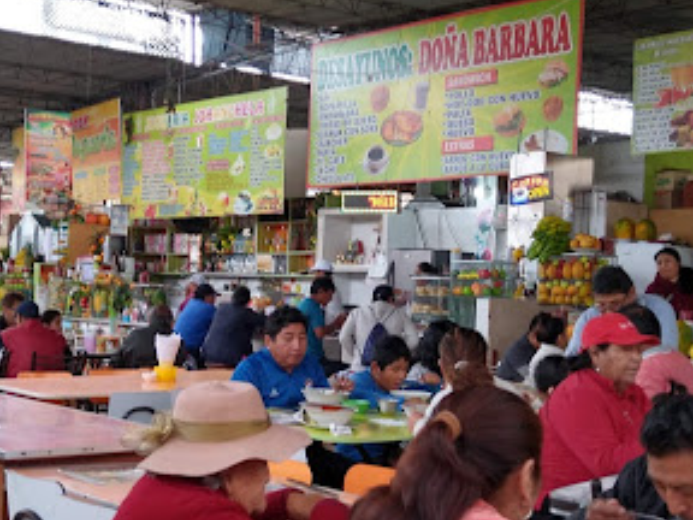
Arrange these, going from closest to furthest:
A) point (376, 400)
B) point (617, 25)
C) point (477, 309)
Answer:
point (376, 400) < point (477, 309) < point (617, 25)

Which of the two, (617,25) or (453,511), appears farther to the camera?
(617,25)

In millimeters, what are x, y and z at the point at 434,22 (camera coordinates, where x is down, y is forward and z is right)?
(-2386, 11914, 878)

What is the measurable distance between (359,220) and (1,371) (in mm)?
5241

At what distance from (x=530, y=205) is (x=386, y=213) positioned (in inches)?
111

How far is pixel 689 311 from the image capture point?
372 inches

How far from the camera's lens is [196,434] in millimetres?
2616

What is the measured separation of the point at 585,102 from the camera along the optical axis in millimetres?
22536

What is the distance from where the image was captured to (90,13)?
18061 millimetres

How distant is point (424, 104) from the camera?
12.0 metres

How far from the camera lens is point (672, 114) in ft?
37.5

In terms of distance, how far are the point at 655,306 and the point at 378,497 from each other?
18.8 ft

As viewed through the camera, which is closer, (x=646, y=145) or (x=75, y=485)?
(x=75, y=485)

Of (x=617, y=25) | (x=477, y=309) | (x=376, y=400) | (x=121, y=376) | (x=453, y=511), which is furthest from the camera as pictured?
(x=617, y=25)

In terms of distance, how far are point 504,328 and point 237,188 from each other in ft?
17.6

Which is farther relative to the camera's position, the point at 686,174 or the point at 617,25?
the point at 617,25

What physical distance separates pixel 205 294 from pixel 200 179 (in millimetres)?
4200

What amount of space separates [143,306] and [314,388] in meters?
8.53

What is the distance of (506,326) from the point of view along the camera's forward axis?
32.3 ft

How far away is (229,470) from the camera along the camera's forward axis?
2613 mm

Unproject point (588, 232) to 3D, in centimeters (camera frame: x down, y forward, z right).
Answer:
(-24, 1039, 212)

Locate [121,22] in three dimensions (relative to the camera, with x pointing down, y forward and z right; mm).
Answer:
(-3747, 18396, -3562)

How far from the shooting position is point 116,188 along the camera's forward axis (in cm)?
1664
